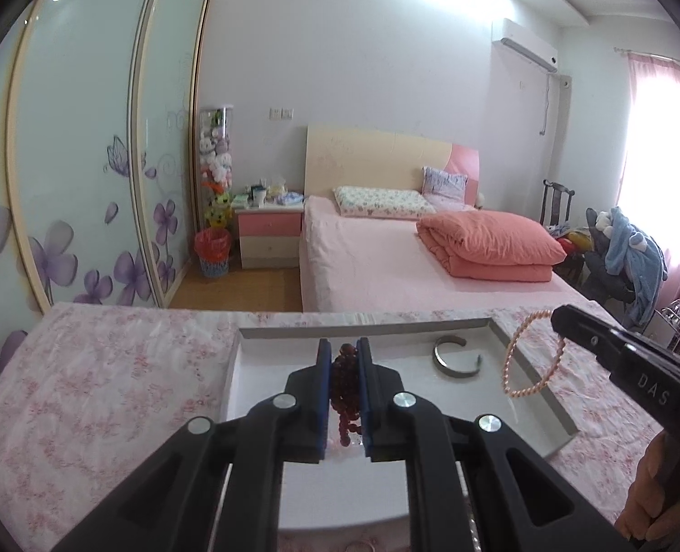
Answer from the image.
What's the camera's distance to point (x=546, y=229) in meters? Point (x=546, y=229) appears at a camera distance of 1.92 meters.
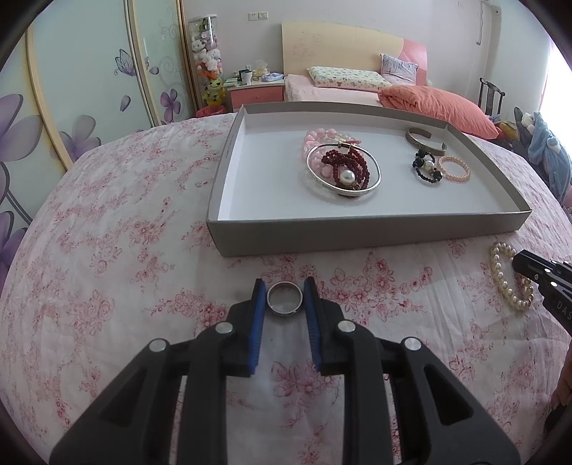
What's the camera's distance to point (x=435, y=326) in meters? Point (x=435, y=326) appears at a camera distance of 0.11 meters.
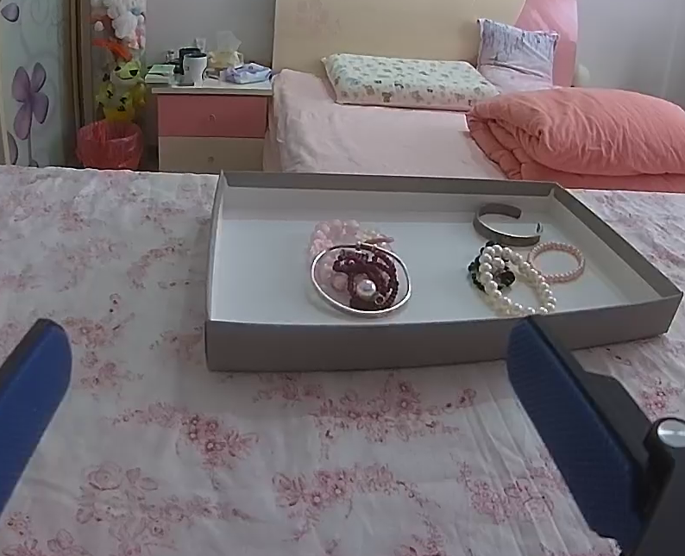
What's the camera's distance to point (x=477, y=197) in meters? Point (x=477, y=197) appears at a camera distance of 0.48 meters.
